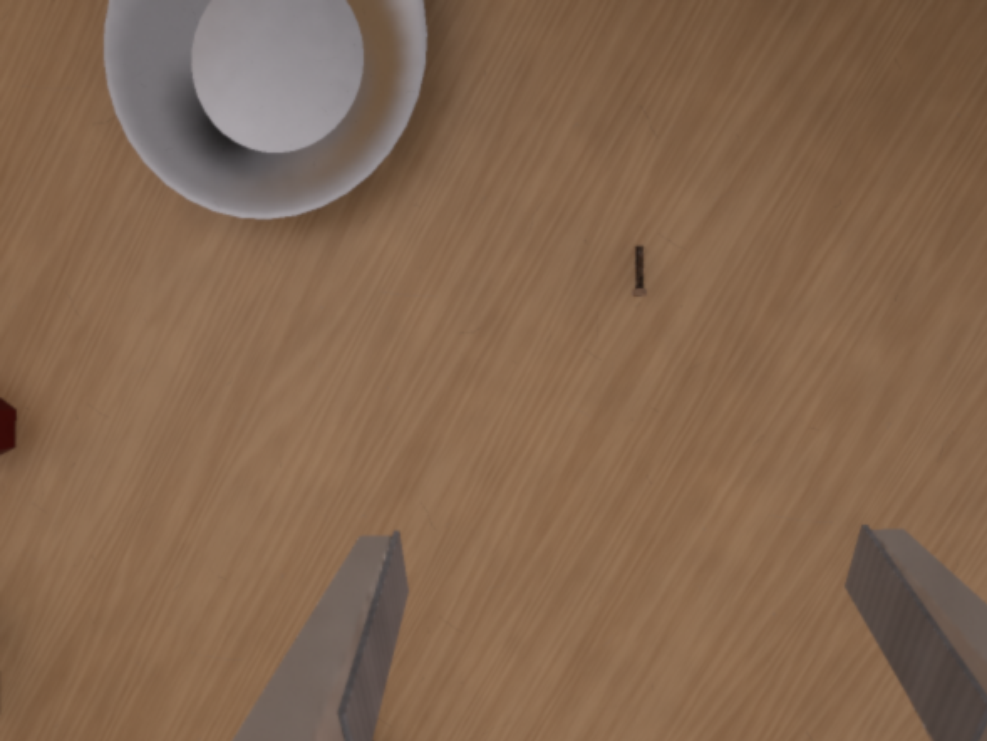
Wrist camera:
Q: From the jaws, how far left or right is the plate at (263, 94) (centimeters)?
A: left: 13.6
Q: Within 1 cm, is the end effector aimed at the bolt at (639, 272)? (yes/no)
A: no
Q: Relative to where the hand is now, is pixel (748, 532) left or right?
A: right
Q: Is the bolt at (639, 272) still farther away than 10 cm along the line the tool tip is pointing? (yes/no)
A: yes
Q: If you want to line up with pixel (959, 143), is it a left or a right move?
A: right
